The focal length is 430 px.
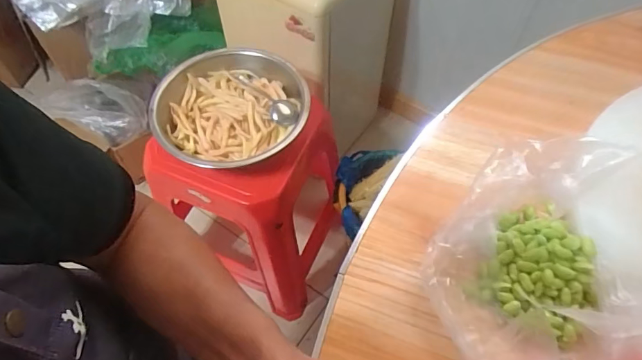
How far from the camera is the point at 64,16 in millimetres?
1090

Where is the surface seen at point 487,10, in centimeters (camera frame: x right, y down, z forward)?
(44.5, -45.4, 114.8)

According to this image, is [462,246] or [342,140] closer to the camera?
[462,246]

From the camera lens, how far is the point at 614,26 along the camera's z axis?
0.578 m

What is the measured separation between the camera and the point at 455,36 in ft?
4.078

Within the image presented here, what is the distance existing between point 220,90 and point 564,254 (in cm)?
66.8

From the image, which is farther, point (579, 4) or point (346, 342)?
point (579, 4)

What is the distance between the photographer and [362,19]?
4.244 ft

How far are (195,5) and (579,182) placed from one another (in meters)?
1.196

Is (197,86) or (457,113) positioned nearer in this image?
(457,113)

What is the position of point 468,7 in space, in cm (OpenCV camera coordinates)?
(39.7, -46.6, 115.6)

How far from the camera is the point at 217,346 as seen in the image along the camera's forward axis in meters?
0.324

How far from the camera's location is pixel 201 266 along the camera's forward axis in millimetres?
369

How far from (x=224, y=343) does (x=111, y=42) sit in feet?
3.658

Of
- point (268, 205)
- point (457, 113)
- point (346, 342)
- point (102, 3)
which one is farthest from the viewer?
point (102, 3)

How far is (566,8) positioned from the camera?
106.4cm

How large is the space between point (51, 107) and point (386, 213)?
1.096m

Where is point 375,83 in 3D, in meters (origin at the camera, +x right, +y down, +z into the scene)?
(0.182, -0.324, 1.437)

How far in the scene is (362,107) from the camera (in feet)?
4.895

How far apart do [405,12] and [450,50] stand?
6.97 inches

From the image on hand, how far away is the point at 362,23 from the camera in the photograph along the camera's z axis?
1303 mm

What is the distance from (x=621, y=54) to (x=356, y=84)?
3.166 feet

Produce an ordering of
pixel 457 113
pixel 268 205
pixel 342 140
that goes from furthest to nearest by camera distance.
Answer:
pixel 342 140, pixel 268 205, pixel 457 113
